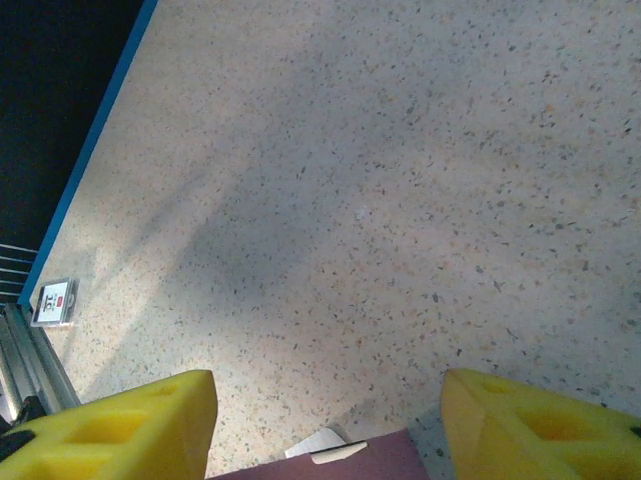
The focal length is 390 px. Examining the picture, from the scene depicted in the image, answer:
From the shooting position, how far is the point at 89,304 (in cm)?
43.4

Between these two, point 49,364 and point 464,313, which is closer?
point 464,313

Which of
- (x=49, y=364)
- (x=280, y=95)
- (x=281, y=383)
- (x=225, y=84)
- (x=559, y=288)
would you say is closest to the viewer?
(x=559, y=288)

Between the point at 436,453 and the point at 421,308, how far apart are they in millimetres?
70

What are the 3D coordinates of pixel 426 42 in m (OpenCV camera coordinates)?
(0.067, -0.129, 0.249)

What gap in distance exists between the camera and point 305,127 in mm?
295

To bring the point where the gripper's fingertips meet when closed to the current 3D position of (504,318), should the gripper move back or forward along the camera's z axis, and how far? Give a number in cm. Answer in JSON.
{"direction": "forward", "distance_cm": 9.1}

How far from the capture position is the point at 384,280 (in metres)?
0.226

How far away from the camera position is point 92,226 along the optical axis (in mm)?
480

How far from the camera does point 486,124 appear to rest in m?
0.212

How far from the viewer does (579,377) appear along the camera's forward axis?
0.530ft

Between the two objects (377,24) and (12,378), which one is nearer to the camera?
(377,24)

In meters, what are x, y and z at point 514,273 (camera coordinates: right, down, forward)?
(0.092, 0.014, 0.186)

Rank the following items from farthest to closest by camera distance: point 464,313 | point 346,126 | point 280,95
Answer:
point 280,95, point 346,126, point 464,313

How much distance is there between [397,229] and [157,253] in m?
0.249

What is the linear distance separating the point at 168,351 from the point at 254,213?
5.51 inches

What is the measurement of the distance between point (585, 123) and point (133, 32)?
618 mm

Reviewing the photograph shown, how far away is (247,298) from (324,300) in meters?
0.069

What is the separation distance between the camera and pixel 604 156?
0.175m

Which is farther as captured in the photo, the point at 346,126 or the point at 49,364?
the point at 49,364

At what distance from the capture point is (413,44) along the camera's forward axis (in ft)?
0.834

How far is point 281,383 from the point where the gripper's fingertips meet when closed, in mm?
170

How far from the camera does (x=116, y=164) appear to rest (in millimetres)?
482

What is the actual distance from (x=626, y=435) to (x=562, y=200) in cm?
14.6

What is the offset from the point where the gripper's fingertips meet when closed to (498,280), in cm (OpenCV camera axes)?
(8.4, -1.7, 9.7)

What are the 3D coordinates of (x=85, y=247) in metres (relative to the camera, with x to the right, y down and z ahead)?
(-0.290, 0.004, 0.477)

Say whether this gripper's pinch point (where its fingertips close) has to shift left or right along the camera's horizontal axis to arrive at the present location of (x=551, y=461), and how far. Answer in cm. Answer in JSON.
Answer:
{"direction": "right", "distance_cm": 3.1}
